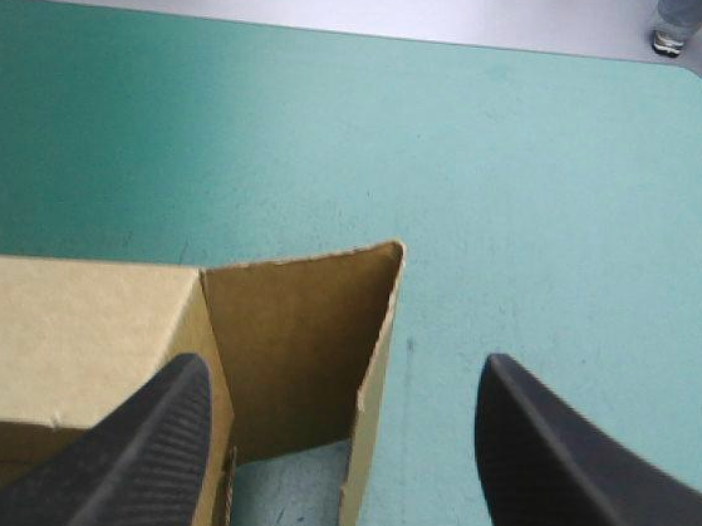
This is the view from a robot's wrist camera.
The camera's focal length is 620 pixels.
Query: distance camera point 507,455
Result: 10.5cm
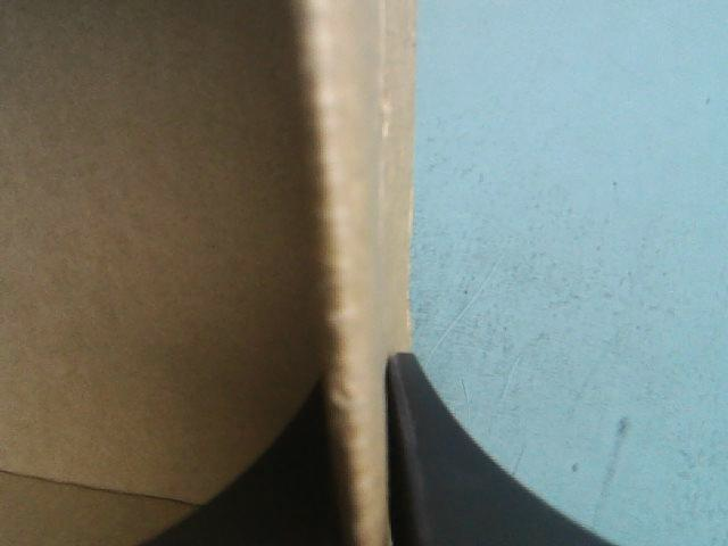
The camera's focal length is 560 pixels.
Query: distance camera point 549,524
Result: 6.3cm
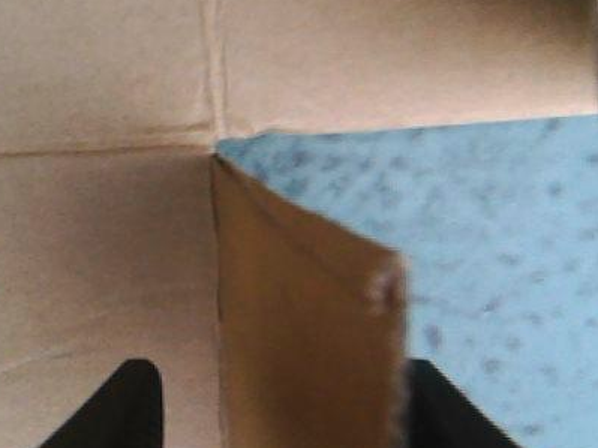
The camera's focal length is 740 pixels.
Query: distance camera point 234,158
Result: 15.0cm
